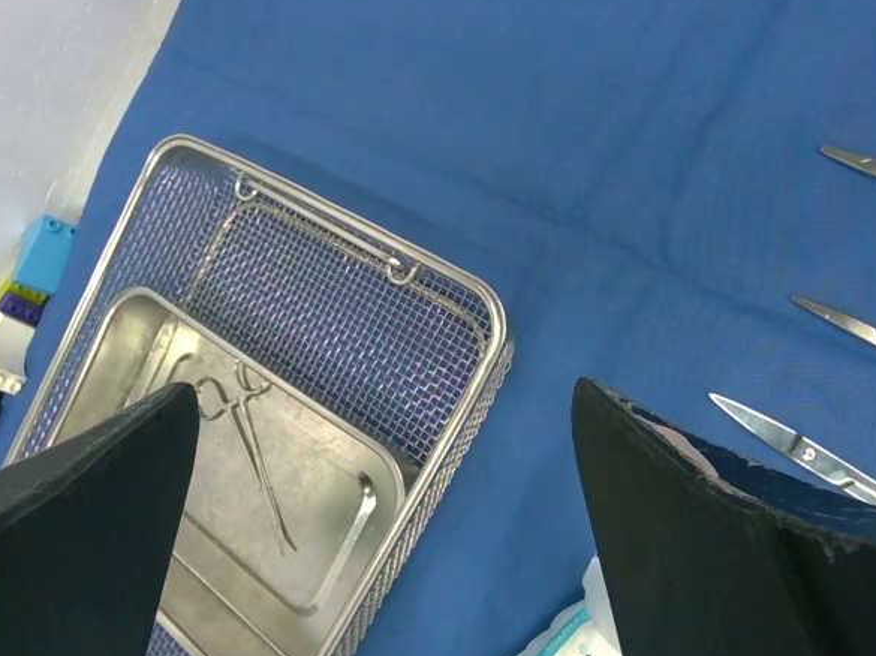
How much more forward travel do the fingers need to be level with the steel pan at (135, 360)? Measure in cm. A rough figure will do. 18
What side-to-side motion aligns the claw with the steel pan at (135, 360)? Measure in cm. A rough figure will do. 17 to the left
